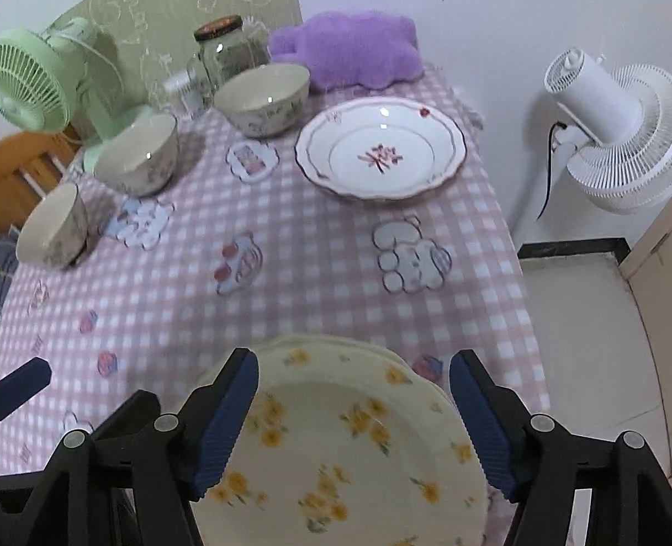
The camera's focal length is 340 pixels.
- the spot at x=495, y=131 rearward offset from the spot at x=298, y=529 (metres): 0.435
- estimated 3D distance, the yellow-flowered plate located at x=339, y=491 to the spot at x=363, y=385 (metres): 0.076
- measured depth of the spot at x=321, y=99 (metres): 0.445
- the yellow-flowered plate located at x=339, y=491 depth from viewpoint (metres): 0.188
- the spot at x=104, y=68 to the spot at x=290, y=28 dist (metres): 0.378
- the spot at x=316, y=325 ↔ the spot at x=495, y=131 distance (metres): 0.596
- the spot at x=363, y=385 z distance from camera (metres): 0.200
